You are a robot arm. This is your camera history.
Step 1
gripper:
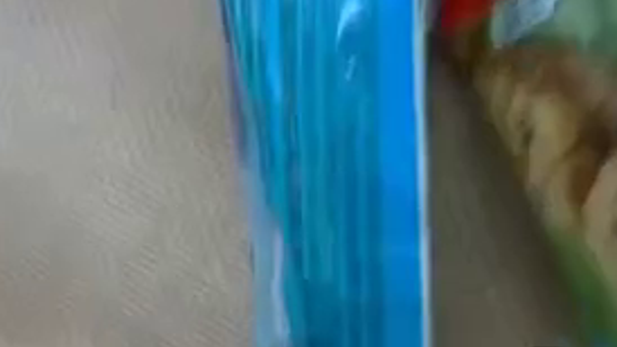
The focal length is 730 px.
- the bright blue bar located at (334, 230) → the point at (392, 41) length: 2.6cm
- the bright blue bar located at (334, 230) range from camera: 9.9cm
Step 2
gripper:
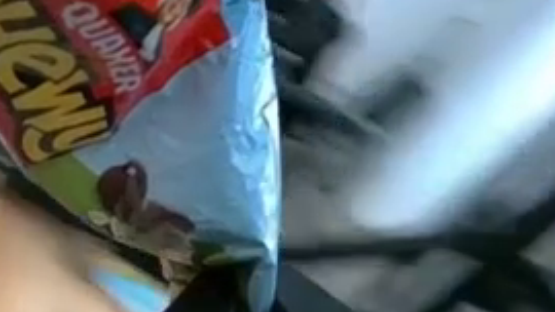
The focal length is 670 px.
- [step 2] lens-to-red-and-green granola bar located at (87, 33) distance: 7.6cm
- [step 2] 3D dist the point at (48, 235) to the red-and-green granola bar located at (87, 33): 44.7cm
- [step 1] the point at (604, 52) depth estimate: 9.8cm
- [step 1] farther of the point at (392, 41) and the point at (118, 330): the point at (118, 330)
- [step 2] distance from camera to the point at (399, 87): 260.1cm
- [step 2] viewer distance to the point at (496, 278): 62.7cm
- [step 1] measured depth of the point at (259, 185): 10.3cm
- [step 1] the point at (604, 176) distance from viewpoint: 9.5cm
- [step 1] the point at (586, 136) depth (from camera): 9.6cm
